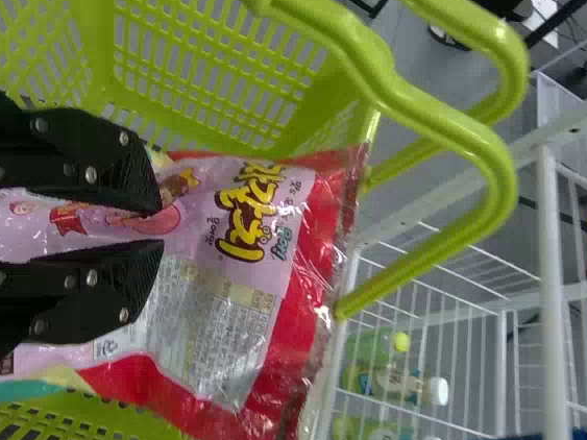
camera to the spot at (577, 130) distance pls 283 millimeters
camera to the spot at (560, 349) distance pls 231 millimeters
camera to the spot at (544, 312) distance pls 245 millimeters
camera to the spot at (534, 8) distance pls 2470 millimeters
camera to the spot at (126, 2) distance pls 304 millimeters
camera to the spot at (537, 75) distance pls 2046 millimeters
